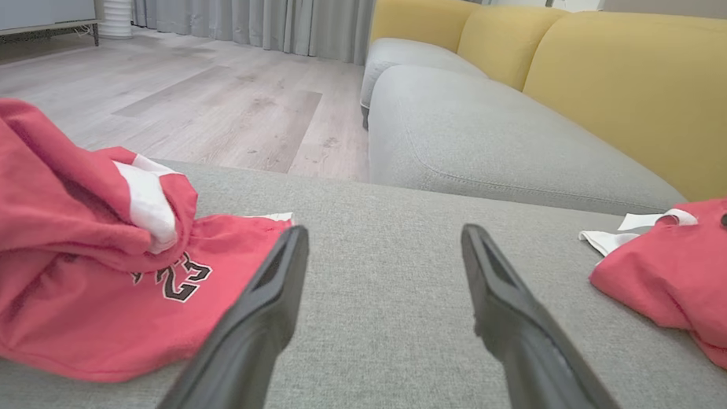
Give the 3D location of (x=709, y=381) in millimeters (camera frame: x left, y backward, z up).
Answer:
(-214, -218, -110)

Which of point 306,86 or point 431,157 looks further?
point 306,86

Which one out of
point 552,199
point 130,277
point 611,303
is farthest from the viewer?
point 552,199

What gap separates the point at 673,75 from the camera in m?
0.81

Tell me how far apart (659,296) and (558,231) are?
129mm

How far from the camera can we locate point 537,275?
0.957 ft

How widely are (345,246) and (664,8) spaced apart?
1.61 meters

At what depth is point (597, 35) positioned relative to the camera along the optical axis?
3.730ft

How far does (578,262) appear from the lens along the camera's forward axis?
0.32 m

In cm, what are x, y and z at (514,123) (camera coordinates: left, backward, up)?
(-32.7, -81.5, 17.6)

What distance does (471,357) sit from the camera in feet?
0.70

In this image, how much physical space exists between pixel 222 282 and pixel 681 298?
0.30 m

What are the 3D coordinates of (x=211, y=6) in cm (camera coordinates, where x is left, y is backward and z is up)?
(129.9, -331.3, 169.1)

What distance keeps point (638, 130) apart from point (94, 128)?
1.65 metres

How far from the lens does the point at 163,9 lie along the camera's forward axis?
3303 mm

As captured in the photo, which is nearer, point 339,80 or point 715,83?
point 715,83

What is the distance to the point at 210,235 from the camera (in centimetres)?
27.0

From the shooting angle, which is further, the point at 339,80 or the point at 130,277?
the point at 339,80

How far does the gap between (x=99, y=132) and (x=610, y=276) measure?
153.3 centimetres

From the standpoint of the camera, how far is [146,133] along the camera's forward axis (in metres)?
1.38

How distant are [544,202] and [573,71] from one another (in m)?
0.84

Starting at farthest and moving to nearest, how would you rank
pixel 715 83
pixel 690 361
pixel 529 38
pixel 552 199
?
pixel 529 38, pixel 715 83, pixel 552 199, pixel 690 361

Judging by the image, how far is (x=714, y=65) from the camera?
2.357 ft
